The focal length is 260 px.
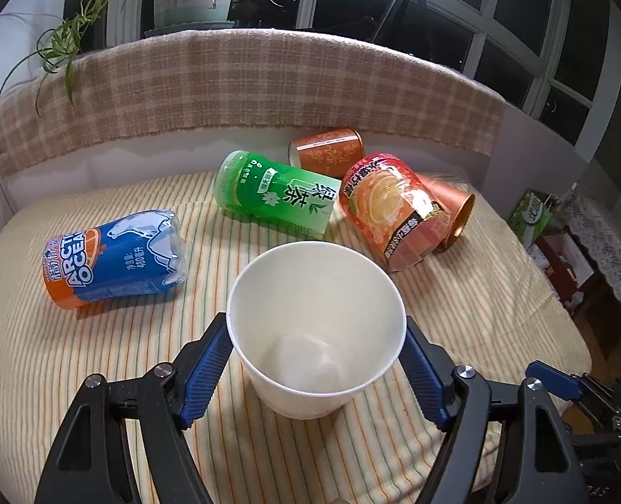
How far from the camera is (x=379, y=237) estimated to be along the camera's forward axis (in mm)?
218

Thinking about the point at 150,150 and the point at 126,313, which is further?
the point at 150,150

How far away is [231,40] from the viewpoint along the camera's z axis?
20.9cm

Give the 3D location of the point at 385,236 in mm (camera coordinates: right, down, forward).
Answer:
(62, -13, 212)

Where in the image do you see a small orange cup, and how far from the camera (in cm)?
(325, 151), 29.3 cm

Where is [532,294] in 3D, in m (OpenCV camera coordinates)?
(0.284, 0.055, 0.243)

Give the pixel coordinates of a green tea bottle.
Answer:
(273, 195)

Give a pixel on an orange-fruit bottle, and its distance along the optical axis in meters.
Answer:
[391,215], 0.206 meters

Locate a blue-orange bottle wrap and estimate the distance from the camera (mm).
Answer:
(113,259), 142 mm

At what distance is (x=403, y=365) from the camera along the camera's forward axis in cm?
9.6

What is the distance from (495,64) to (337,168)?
4.823ft

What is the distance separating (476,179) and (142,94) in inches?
24.22

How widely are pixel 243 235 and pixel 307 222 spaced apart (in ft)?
0.216

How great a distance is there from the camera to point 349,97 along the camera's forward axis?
0.963 ft

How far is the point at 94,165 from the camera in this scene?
0.262 m

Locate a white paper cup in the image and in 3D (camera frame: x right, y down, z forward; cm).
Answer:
[315, 334], at (0.3, 5.2, 15.8)

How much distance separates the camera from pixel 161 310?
179mm

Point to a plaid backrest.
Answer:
(248, 96)

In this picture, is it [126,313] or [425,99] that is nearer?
[126,313]

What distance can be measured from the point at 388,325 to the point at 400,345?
0.064ft

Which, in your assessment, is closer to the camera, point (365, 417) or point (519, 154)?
point (365, 417)

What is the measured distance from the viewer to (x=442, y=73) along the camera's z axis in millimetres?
280

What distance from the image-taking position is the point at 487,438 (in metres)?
0.130
